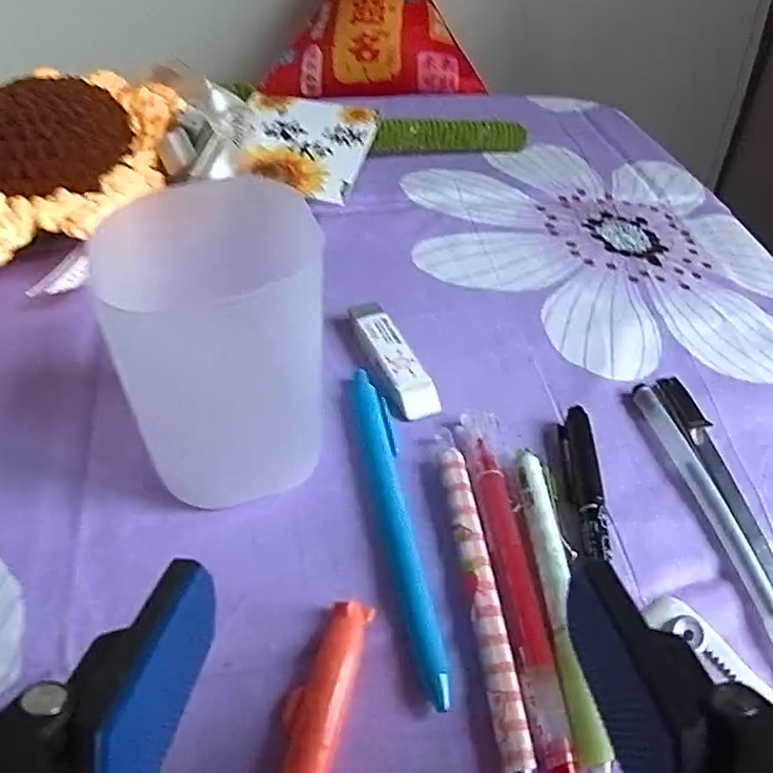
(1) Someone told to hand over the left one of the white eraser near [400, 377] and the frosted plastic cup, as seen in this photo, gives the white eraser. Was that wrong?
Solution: Yes
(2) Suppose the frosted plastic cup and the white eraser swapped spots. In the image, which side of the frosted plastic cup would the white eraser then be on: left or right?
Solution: Left
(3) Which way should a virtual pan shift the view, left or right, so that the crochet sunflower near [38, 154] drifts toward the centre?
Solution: Left
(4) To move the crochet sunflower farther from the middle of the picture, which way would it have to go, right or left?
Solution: Left
